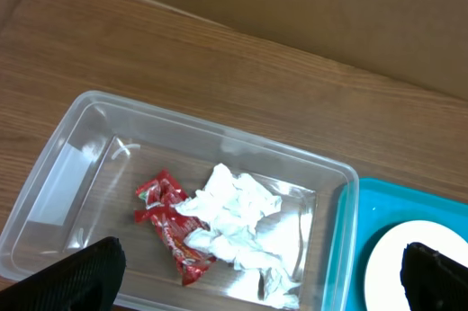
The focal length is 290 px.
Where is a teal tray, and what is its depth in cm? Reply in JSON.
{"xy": [393, 204], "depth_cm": 43.4}
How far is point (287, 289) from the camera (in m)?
0.352
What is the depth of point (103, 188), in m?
0.369
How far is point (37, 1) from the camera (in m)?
0.442
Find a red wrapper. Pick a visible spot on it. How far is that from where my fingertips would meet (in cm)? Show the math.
Where the fingertips would meet: at (260, 253), depth ≈ 9.5 cm
Red wrapper: at (161, 192), depth ≈ 35.4 cm
Ahead = object depth - fingertip depth = 35.4 - 9.5 = 25.9 cm
Right of the fingertips ≈ -12.3 cm
Down from the fingertips ≈ 1.8 cm
Straight-line distance = sqrt(ahead^2 + right^2 + down^2) = sqrt(25.9^2 + (-12.3)^2 + 1.8^2) = 28.7 cm
